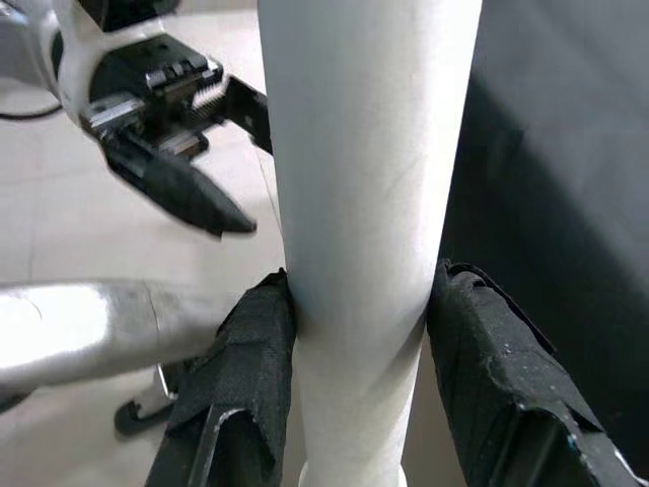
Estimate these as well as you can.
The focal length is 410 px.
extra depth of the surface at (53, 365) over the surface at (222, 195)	7.6 in
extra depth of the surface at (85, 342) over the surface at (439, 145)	12.3 in
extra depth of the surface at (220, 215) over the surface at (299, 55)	4.1 in
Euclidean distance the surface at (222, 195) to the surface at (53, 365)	11.9 in
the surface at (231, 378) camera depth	2.5 in
